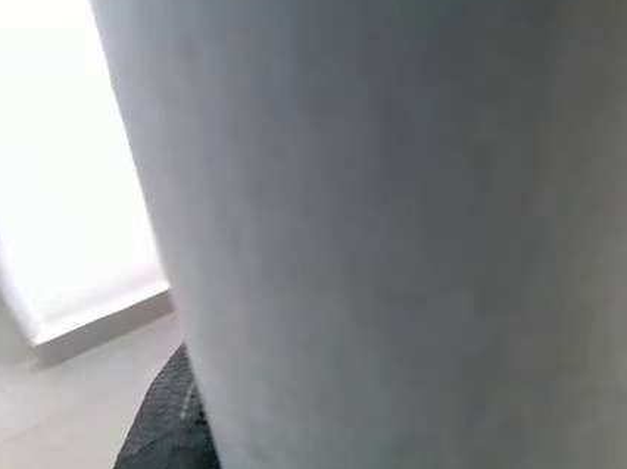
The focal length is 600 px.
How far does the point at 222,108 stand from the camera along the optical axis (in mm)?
49

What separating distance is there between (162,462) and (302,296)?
0.091ft

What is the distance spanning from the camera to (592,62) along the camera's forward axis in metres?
0.040

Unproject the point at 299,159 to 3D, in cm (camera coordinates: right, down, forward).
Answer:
(-0.1, -0.6, 4.8)

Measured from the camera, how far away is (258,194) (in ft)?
0.168

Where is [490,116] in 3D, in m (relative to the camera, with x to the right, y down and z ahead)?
(0.013, -0.009, 0.042)

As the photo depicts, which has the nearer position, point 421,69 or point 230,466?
point 421,69

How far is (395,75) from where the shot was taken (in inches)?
1.68

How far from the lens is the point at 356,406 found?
0.058 meters

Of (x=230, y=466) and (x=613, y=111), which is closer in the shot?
(x=613, y=111)

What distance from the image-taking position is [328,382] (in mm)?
58

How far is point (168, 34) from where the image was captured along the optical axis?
4.9 centimetres

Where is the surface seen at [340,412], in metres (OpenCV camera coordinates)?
(0.003, 0.017, 0.059)

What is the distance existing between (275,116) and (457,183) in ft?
0.050

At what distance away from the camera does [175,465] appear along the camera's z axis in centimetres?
6.7

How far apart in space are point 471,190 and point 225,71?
0.022 meters

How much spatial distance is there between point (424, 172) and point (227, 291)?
24 mm

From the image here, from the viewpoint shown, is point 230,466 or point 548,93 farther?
point 230,466

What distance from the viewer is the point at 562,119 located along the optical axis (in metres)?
0.042

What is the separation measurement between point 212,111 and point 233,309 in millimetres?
20
